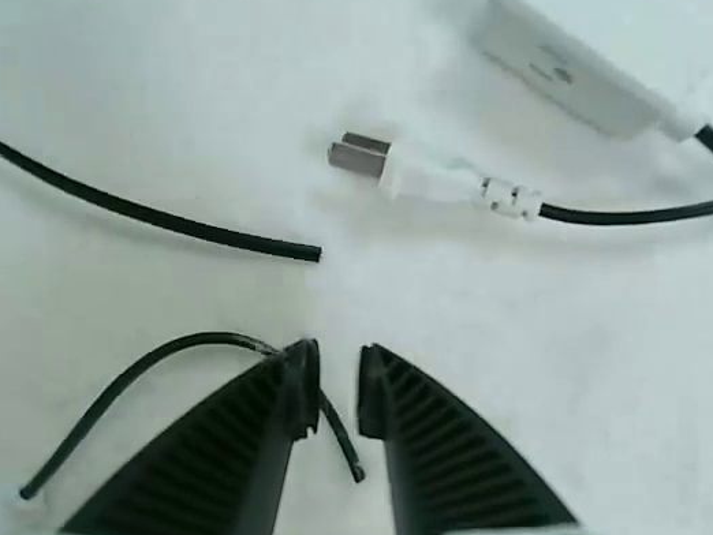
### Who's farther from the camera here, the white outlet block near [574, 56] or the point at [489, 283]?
point at [489, 283]

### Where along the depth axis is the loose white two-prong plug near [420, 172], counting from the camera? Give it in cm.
14.6

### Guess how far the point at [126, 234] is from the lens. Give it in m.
0.179

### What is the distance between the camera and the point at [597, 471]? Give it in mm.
159

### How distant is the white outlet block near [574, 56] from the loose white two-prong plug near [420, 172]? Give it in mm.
41

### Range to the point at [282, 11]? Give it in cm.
17.2

